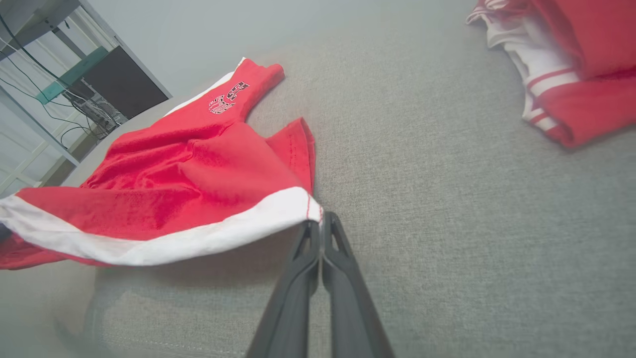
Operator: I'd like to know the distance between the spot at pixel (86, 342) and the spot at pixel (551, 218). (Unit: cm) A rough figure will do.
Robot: 37 centimeters.
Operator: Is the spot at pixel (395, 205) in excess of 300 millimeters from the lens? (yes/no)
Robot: No.
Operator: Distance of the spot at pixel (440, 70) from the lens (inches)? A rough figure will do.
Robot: 8 inches.
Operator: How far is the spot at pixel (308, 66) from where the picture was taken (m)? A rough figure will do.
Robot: 0.30 meters.
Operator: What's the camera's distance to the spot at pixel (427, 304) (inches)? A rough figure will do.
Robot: 5 inches.
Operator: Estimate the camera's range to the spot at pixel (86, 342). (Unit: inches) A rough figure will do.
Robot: 9 inches.
